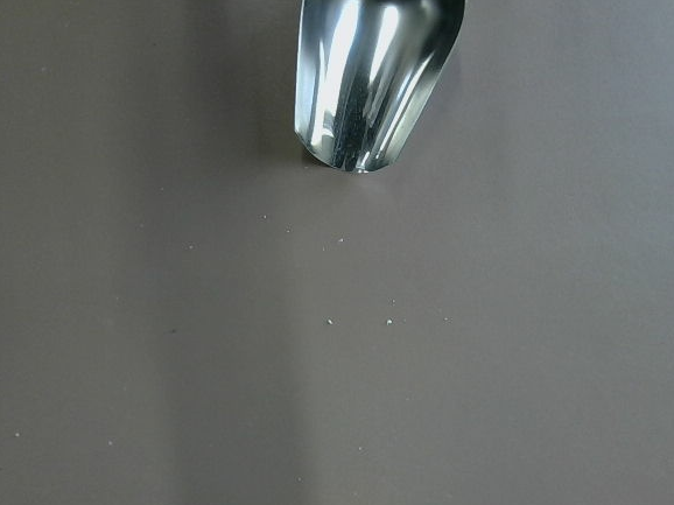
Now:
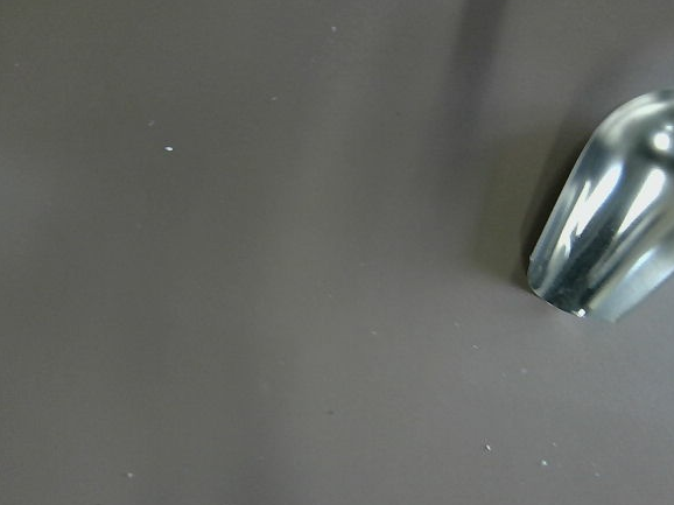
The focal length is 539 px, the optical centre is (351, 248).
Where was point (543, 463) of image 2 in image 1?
[390, 322]
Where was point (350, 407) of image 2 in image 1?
[191, 320]
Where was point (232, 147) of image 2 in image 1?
[20, 121]
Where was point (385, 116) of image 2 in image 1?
[141, 50]
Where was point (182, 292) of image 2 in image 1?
[14, 259]
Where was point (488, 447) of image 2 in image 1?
[330, 322]
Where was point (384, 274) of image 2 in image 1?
[184, 190]
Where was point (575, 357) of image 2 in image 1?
[387, 213]
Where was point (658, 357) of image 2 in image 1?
[470, 190]
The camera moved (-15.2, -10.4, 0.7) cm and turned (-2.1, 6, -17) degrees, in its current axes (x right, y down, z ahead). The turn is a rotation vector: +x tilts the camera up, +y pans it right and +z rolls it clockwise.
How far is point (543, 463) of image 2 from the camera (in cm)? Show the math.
Same point in image 1: (390, 322)
Lens distortion: small
Corrected for the turn = (390, 322) rotated by (2.1, -6, 17) degrees = (314, 302)
Disparity in x = 314 - 543 = -229 px
Pixels from centre = 314 - 351 = -37 px
Depth = (focal length · move right - pixels from centre · move ahead) / disparity = (539 · (-15.2) - (-37) · 0.7) / (-229) = (-8192.8 - (-25.9)) / (-229) = -8166.9 / (-229) = 35.7 cm
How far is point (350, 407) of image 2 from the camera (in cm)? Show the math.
Same point in image 1: (191, 320)
Lens distortion: small
Corrected for the turn = (191, 320) rotated by (2.1, -6, 17) degrees = (117, 243)
Disparity in x = 117 - 350 = -233 px
Pixels from centre = 117 - 351 = -234 px
Depth = (focal length · move right - pixels from centre · move ahead) / disparity = (539 · (-15.2) - (-234) · 0.7) / (-233) = (-8192.8 - (-163.8)) / (-233) = -8029 / (-233) = 34.5 cm
